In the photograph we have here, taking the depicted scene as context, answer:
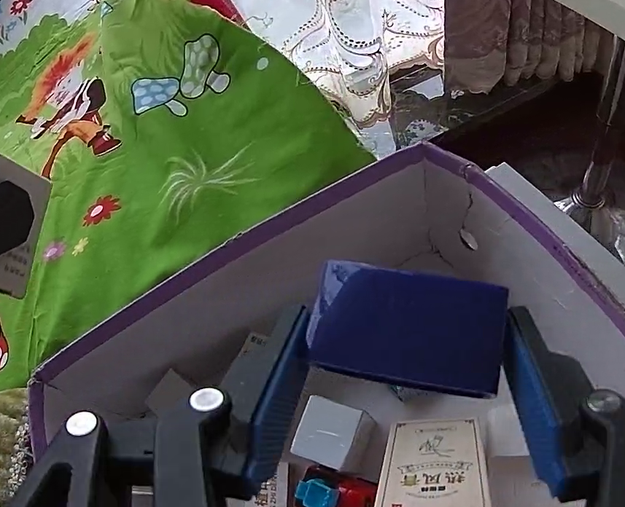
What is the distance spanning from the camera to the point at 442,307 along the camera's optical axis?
106 millimetres

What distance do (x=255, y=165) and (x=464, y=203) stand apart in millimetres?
135

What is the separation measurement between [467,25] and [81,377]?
915 mm

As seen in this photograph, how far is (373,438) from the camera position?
0.277 meters

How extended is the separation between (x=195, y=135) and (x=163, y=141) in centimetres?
2.5

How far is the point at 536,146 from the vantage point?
0.935m

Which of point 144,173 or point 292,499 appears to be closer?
point 292,499

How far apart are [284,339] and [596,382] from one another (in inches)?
7.93

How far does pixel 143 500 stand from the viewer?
27.5cm

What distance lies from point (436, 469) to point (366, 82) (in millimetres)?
751

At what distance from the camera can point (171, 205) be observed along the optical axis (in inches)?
11.01

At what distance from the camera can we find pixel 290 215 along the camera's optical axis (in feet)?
0.824

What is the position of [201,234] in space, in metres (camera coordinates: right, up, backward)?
(-0.068, 0.010, -0.268)

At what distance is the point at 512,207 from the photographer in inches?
8.42

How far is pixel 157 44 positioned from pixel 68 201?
16.4cm

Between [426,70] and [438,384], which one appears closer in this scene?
[438,384]

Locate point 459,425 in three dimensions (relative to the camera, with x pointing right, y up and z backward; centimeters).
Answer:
(7.9, -10.0, -23.3)

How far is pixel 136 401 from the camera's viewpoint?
309 mm

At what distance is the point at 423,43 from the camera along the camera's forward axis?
0.932 meters

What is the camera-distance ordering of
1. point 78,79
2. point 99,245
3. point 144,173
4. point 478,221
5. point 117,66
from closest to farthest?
point 478,221
point 99,245
point 144,173
point 117,66
point 78,79

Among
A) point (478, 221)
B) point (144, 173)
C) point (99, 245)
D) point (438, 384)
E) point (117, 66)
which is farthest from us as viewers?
point (117, 66)

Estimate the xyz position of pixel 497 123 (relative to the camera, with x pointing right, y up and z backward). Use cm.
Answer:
(44.4, 31.4, -98.7)
